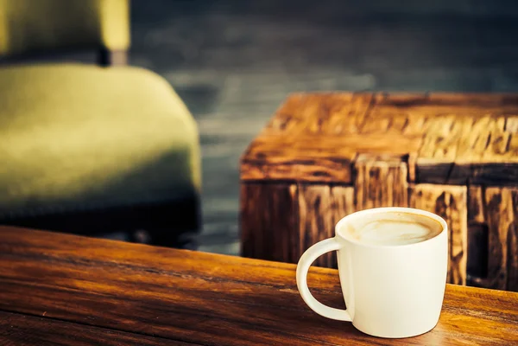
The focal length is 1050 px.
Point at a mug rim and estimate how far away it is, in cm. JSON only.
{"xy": [390, 210], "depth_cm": 85.7}
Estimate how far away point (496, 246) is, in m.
1.12
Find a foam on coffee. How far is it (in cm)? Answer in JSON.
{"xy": [392, 228], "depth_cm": 83.3}
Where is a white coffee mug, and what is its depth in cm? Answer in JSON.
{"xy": [383, 278], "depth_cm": 80.4}
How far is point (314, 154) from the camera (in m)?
1.16
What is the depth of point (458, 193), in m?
1.11
